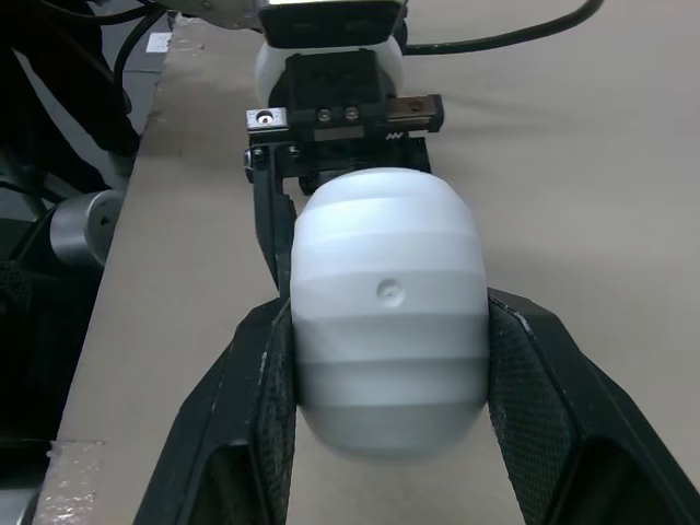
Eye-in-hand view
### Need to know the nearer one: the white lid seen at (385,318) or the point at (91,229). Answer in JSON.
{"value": "white lid seen at (385,318)"}

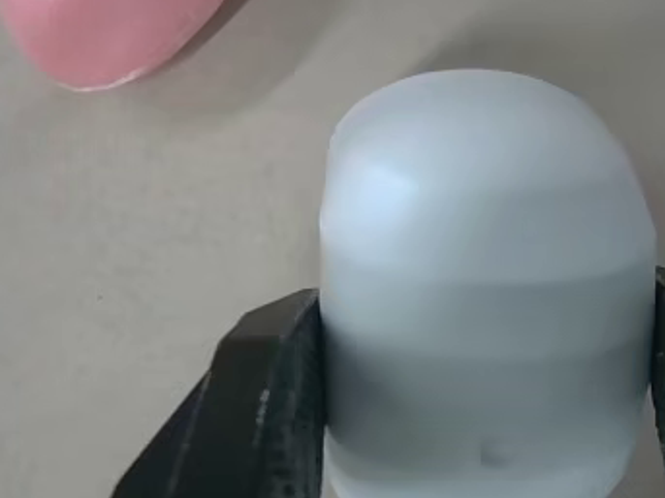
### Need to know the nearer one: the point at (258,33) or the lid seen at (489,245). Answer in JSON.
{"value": "lid seen at (489,245)"}

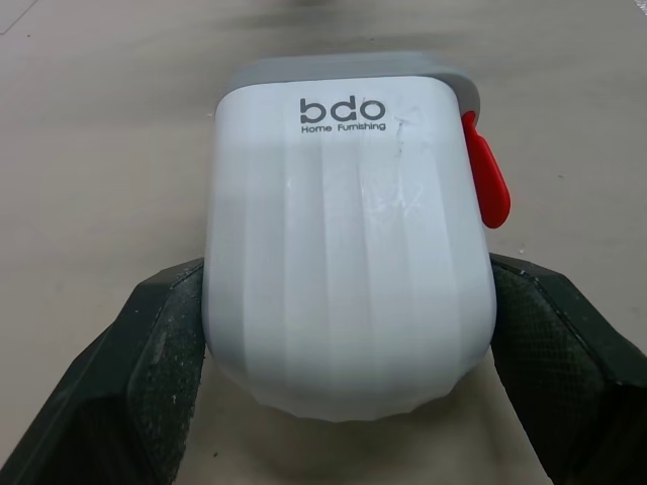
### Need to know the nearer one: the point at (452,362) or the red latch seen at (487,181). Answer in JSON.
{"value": "point at (452,362)"}

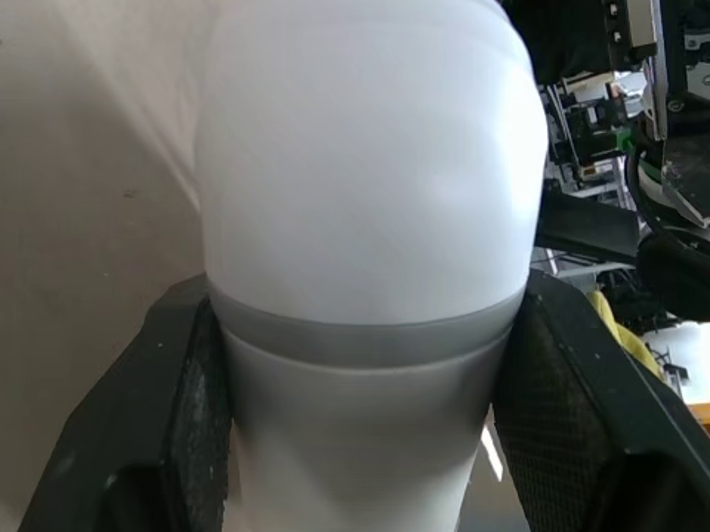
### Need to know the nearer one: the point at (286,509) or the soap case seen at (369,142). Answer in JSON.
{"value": "soap case seen at (369,142)"}

